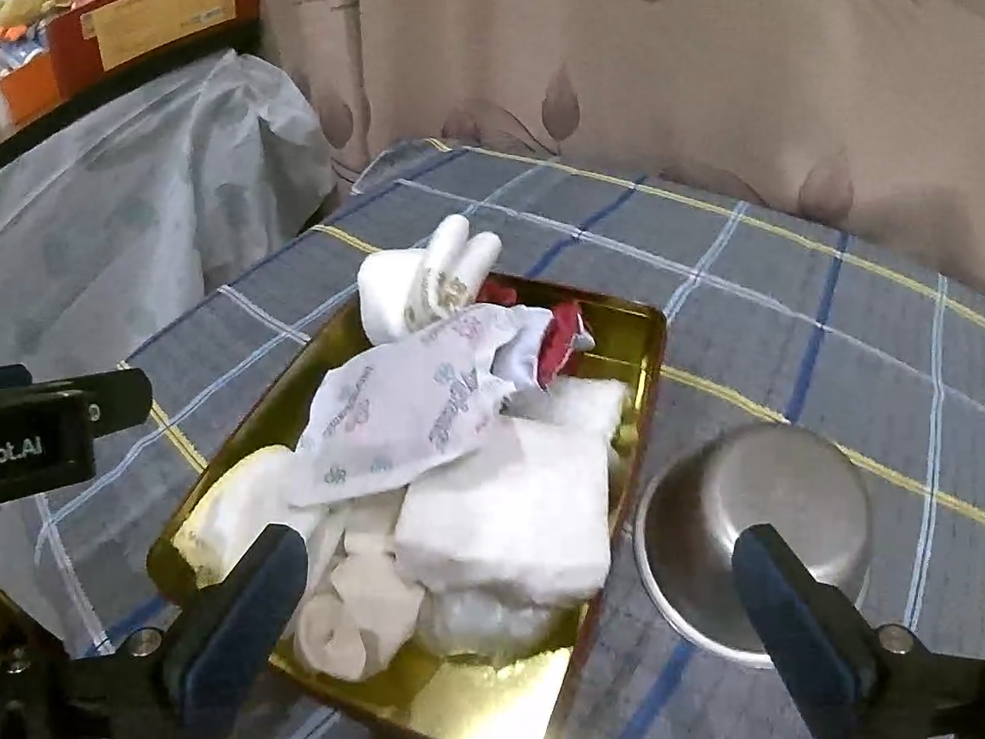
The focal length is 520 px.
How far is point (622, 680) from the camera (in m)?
0.186
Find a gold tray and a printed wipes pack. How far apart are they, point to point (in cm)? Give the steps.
Gold tray: pixel (633, 346), depth ≈ 29.9 cm
Printed wipes pack: pixel (407, 418), depth ≈ 18.0 cm
Offset across the image ≈ 11.0 cm
Depth offset = 29.9 − 18.0 = 11.9 cm
Total distance = √(offset across the image² + depth offset²) = √(11.0² + 11.9²) = 16.2 cm
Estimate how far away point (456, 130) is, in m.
0.599
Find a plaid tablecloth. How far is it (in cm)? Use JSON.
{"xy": [948, 398], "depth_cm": 28.5}
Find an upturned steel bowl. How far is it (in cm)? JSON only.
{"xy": [758, 508], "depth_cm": 19.7}
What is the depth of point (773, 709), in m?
0.169
